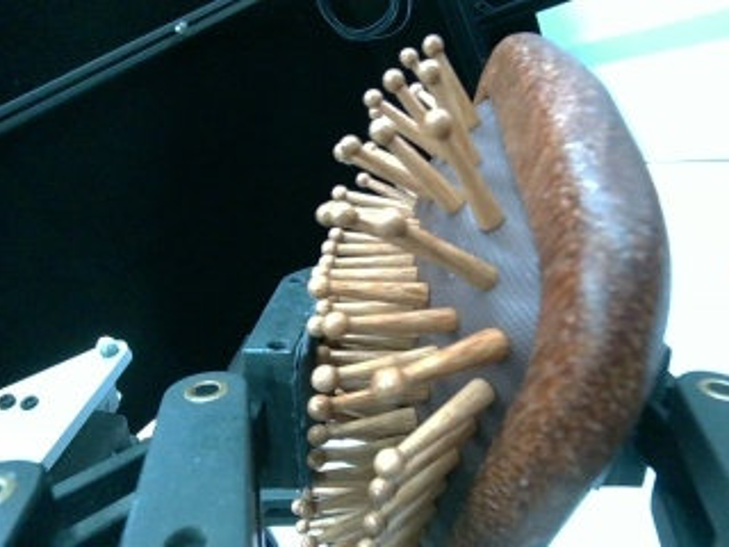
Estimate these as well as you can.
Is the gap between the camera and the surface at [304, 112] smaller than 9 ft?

Yes

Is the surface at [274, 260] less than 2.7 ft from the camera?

No

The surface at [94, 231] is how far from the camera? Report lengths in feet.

3.6 ft from the camera.

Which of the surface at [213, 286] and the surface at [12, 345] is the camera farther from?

I think the surface at [213, 286].

